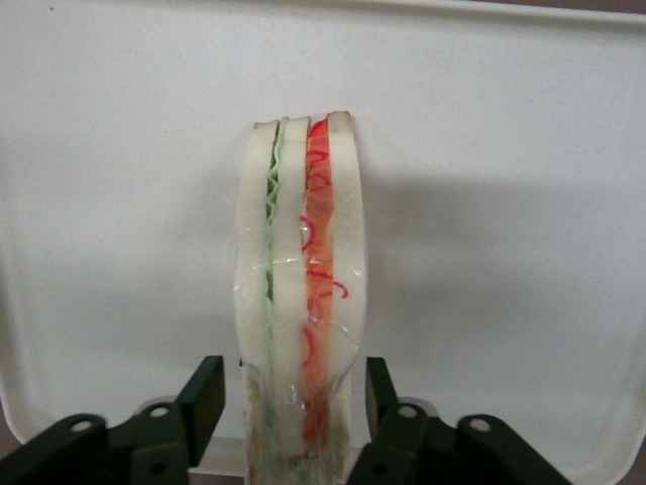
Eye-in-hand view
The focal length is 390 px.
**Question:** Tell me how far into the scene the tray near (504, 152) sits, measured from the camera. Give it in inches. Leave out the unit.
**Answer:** 7.4

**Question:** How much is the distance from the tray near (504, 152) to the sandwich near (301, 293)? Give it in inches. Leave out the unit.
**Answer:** 4.9

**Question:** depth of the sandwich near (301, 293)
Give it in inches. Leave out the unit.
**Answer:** 5.5

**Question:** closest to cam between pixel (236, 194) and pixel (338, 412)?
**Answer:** pixel (338, 412)

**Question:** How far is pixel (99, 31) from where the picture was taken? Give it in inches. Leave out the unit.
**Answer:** 6.9

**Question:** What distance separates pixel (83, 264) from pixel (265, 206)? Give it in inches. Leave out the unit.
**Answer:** 4.9

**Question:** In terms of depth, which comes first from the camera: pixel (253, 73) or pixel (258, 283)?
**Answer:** pixel (258, 283)

